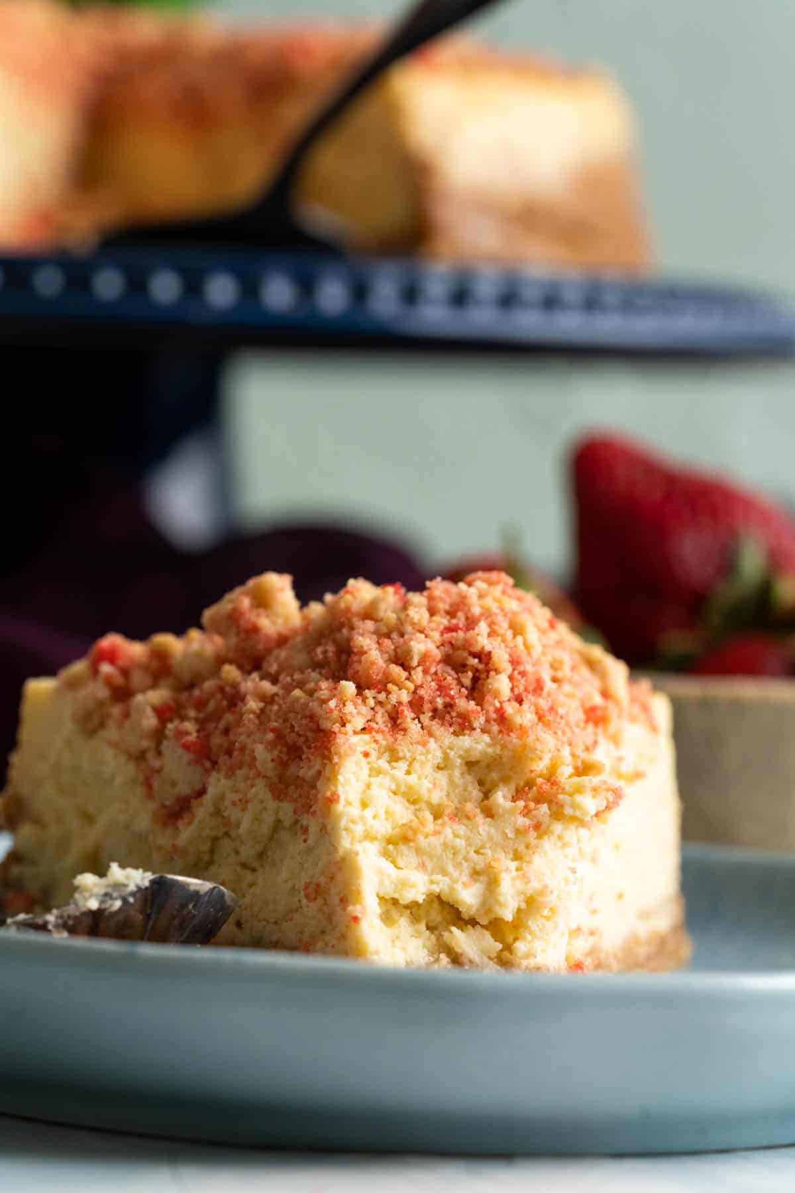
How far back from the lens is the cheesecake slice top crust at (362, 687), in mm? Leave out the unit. 362
